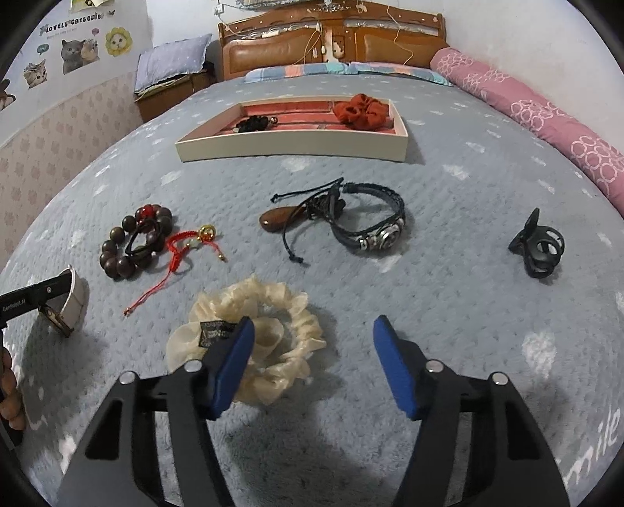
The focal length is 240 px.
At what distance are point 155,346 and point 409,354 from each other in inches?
5.89

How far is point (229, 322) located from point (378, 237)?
11.1 centimetres

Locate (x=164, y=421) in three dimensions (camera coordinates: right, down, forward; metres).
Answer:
(-0.083, 0.093, 0.091)

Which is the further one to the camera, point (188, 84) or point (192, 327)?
point (188, 84)

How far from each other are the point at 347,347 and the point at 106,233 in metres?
0.30

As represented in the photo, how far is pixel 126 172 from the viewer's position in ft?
1.13

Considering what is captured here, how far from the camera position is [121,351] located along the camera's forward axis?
0.12 meters

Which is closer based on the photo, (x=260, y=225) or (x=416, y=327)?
(x=416, y=327)

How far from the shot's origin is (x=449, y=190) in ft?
0.72

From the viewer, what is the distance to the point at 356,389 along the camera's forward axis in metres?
0.11

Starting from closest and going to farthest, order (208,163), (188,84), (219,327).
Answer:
(219,327) → (208,163) → (188,84)

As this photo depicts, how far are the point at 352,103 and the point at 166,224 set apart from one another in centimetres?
33.7

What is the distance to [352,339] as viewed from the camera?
0.414ft

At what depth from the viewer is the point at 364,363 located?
0.12m

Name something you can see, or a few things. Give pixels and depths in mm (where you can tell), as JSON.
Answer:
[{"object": "pink rolled quilt", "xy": [545, 113]}, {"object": "dark leather bracelet", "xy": [373, 230]}, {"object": "cream scrunchie", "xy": [272, 311], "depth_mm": 137}, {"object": "tray", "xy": [293, 148], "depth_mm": 278}, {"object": "red cord bracelet", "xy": [181, 249]}, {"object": "wooden headboard", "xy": [330, 43]}]

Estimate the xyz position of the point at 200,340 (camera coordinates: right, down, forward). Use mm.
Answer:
(-61, 46, 114)

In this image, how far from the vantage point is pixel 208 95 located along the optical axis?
3.113 feet

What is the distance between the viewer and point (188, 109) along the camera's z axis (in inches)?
28.77
